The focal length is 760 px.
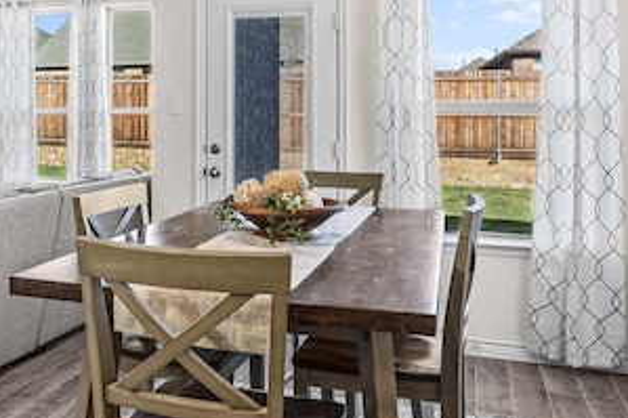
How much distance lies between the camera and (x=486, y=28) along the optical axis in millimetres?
4681

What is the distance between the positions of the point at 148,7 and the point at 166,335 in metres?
5.30

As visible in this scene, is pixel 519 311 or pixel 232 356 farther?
pixel 519 311

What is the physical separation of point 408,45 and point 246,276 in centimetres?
273

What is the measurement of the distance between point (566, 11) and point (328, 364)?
2349mm

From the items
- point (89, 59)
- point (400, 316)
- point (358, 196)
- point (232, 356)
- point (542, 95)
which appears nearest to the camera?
point (400, 316)

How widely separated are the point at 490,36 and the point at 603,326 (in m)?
1.82

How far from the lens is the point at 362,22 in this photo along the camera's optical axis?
13.0ft

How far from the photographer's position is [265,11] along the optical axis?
406 centimetres

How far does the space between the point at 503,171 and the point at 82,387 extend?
3.40m

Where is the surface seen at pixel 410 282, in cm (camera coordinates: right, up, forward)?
(20, -15, 173)

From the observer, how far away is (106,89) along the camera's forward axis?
20.3 feet

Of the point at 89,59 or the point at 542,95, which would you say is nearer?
the point at 542,95

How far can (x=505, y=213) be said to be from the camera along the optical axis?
5.22 meters

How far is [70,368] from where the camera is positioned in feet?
11.6

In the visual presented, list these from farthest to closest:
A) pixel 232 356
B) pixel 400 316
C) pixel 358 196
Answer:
pixel 358 196 → pixel 232 356 → pixel 400 316

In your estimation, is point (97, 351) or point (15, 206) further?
point (15, 206)

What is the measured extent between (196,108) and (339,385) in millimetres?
2494

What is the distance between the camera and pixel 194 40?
13.6 ft

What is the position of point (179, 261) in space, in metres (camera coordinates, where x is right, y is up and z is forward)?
(-0.23, -0.09, 1.32)

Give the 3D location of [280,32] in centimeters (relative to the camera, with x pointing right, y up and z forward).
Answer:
(-18, 95, 406)

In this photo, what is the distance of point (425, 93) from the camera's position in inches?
151

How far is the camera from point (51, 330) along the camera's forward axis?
376 centimetres
